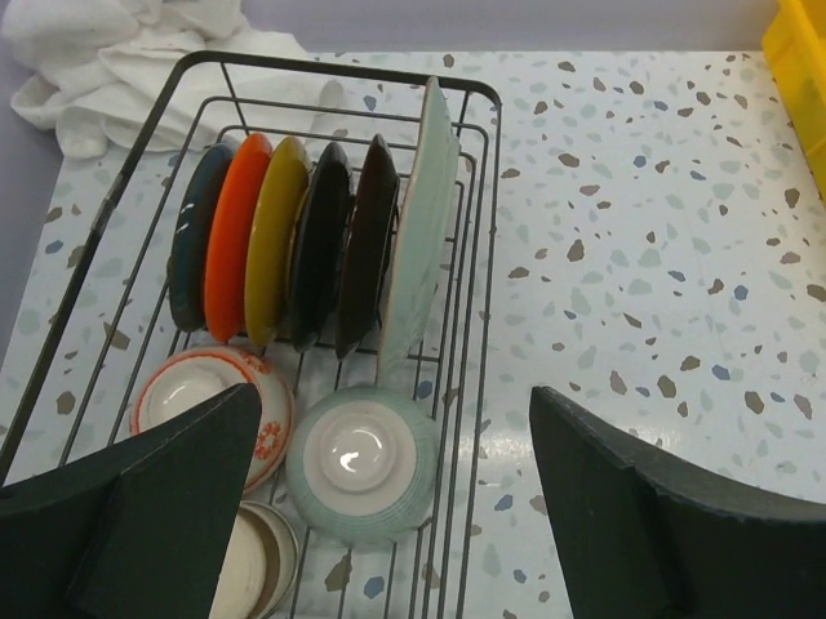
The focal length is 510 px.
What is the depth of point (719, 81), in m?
0.540
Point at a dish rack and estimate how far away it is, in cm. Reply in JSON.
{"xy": [408, 579], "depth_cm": 35.0}
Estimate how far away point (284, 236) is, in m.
0.306
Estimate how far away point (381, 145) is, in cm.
32.0
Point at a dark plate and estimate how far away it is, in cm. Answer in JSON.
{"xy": [371, 225], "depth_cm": 29.3}
